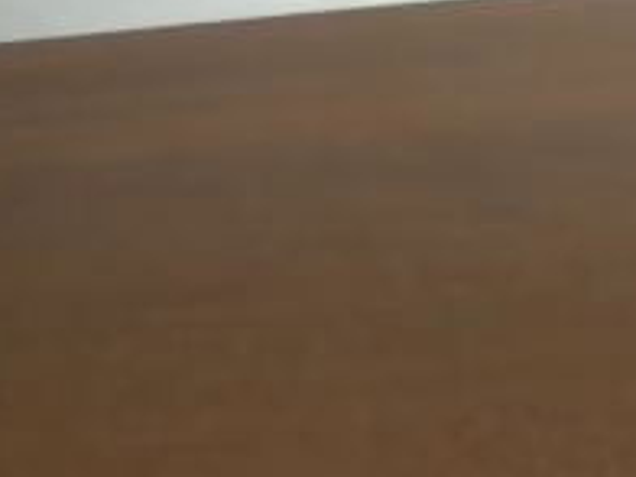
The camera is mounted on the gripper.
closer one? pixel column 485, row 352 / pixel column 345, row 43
pixel column 485, row 352
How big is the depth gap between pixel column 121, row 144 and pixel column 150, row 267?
8.4 cm
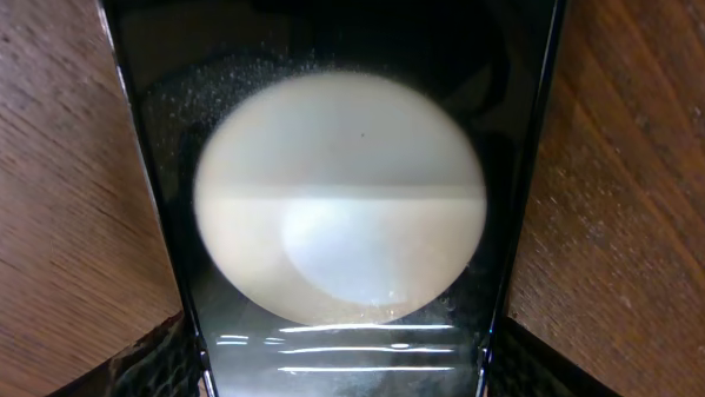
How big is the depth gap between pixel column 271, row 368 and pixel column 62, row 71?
2.4 cm
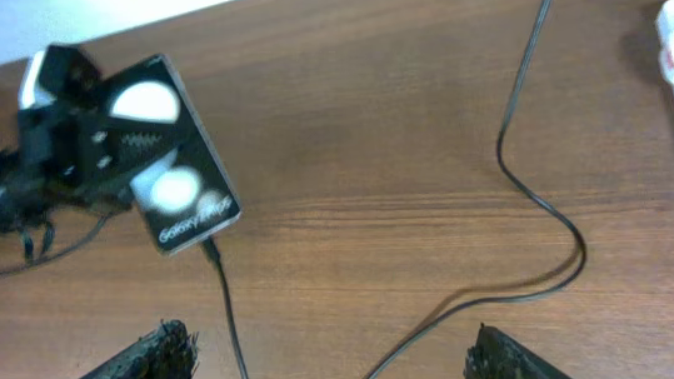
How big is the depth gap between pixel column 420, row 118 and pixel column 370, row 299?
6.7 cm
